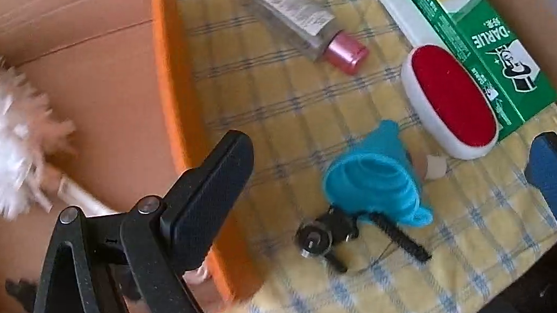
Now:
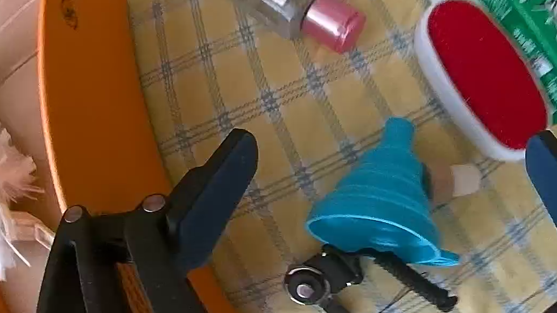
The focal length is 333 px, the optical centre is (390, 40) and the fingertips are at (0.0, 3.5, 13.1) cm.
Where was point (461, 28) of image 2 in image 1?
[435, 64]
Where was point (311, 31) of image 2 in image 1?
[331, 57]
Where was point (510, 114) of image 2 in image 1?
[469, 125]
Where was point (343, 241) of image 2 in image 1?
[345, 203]
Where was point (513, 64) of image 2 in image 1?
[472, 91]
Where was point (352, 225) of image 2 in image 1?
[353, 192]
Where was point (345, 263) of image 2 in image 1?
[346, 221]
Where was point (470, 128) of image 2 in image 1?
[440, 134]
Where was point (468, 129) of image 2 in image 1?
[438, 135]
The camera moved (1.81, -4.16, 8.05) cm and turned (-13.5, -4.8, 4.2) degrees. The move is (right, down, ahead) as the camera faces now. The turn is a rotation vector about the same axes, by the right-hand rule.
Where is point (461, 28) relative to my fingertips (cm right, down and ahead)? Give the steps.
In image 1: (435, 64)
Lens distortion: small
With the camera's turn undone = (435, 64) rotated by (13.5, 4.8, -4.2) degrees = (463, -20)
Disparity in y = -20 - 28 = -48 px
Pixels from centre = -20 - 40 = -60 px
Depth = (focal length * move down - pixels from centre * move ahead) / disparity = (333 * (-4.16) - (-60) * 8.05) / (-48) = (-1385.28 - (-483)) / (-48) = -902.28 / (-48) = 18.8 cm
Right of the camera = (x - centre x) * depth / focal length = (461 - 390) * 18.8 / 333 = 4.0 cm
Down from the camera = (y - centre y) * depth / focal length = (28 - 40) * 18.8 / 333 = -0.7 cm
From the fingertips = (right, down, depth) - fingertips = (4.0, -0.7, 18.8) - (0.0, 3.5, 13.1) = (4.0, -4.2, 5.7) cm
Between the fingers? no
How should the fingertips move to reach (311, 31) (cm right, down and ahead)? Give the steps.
In image 1: (331, 57)
Lens distortion: small
With the camera's turn undone = (331, 57) rotated by (13.5, 4.8, -4.2) degrees = (357, -19)
Disparity in y = -19 - 31 = -50 px
Pixels from centre = -19 - 40 = -59 px
Depth = (focal length * move down - pixels from centre * move ahead) / disparity = (333 * (-4.16) - (-59) * 8.05) / (-50) = (-1385.28 - (-474.95)) / (-50) = -910.33 / (-50) = 18.2 cm
Right of the camera = (x - centre x) * depth / focal length = (311 - 390) * 18.2 / 333 = -4.3 cm
Down from the camera = (y - centre y) * depth / focal length = (31 - 40) * 18.2 / 333 = -0.5 cm
From the fingertips = (right, down, depth) - fingertips = (-4.3, -0.5, 18.2) - (0.0, 3.5, 13.1) = (-4.3, -4.0, 5.1) cm
Between the fingers? no
